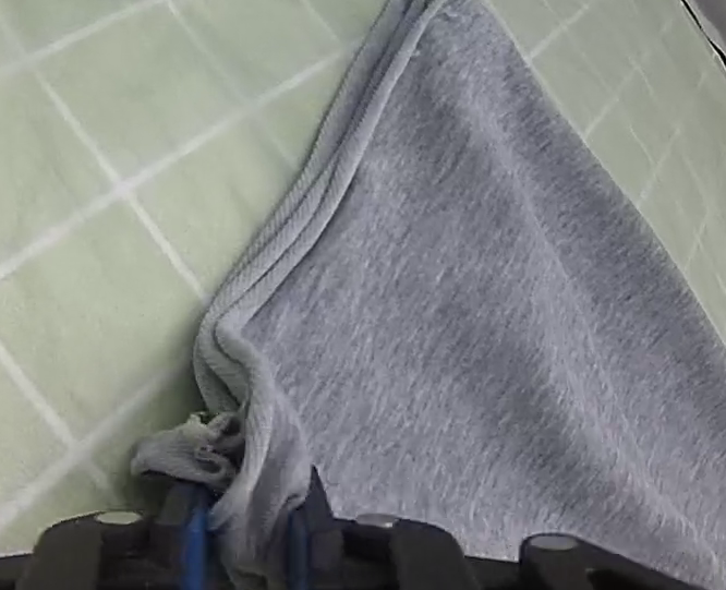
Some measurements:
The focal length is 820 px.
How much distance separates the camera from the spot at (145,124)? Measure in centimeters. 18.4 centimeters
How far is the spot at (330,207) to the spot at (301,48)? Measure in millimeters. 55 millimeters
